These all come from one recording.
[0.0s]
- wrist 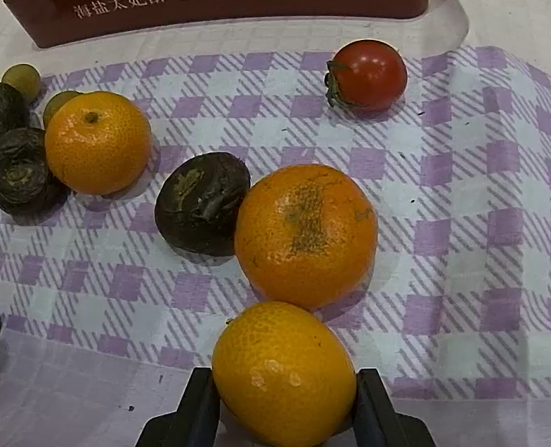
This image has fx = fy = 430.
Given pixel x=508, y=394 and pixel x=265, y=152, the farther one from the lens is pixel x=265, y=152.
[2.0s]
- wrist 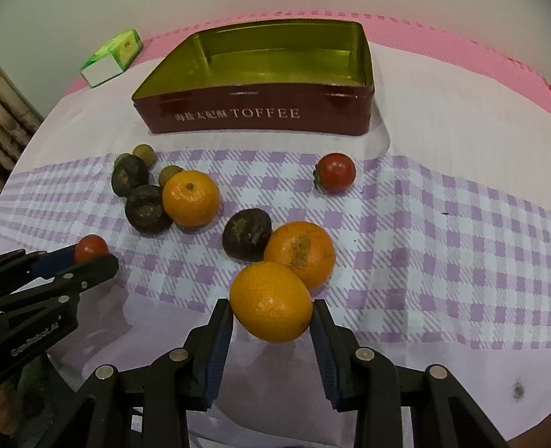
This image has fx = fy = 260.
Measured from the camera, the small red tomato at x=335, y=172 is 0.167 m away.
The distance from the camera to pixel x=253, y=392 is 0.131 m.
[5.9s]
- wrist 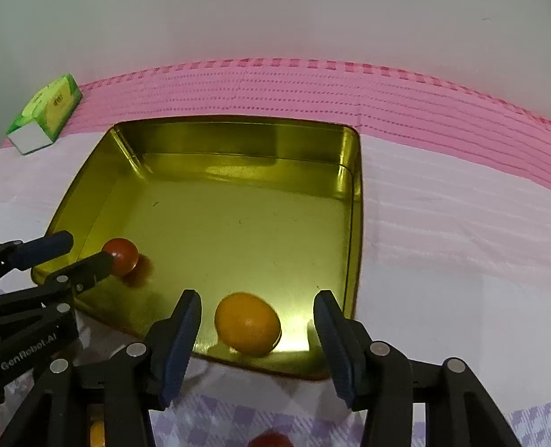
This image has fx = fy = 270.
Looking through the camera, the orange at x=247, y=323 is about 0.143 m away.
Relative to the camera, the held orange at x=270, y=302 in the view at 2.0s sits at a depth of 0.099 m.
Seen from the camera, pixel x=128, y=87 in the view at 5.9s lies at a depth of 0.360 m.
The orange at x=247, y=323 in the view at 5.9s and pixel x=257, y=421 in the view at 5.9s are 0.073 m apart.
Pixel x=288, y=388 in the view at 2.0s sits 0.130 m from the camera.
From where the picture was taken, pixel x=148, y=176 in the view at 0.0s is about 0.169 m away.
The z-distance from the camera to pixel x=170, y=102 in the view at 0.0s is 0.183 m.
